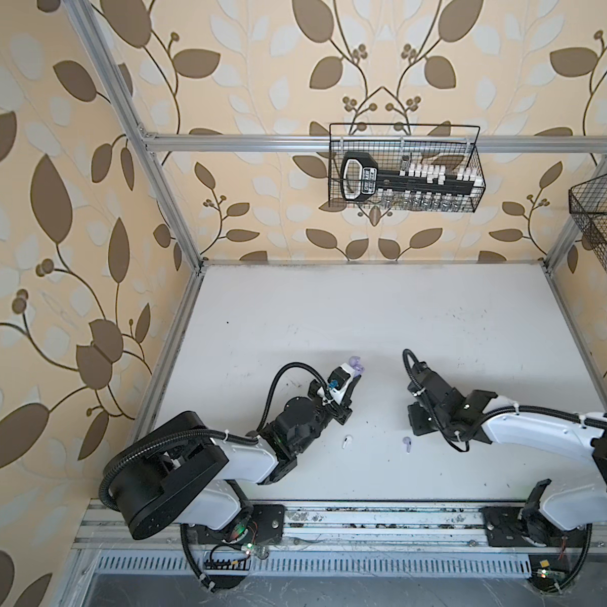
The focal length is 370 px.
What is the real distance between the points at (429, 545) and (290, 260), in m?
0.890
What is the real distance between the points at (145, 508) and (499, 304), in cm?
99.5
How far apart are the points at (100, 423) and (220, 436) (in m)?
0.476
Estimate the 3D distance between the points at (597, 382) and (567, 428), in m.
0.631
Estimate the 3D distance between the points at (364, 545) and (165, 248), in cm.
92.9
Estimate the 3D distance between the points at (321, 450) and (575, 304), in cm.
89.1
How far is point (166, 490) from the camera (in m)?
0.437
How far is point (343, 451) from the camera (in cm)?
85.2
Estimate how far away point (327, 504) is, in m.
0.779
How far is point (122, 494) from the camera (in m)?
0.441
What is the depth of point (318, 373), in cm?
69.6
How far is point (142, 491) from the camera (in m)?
0.435
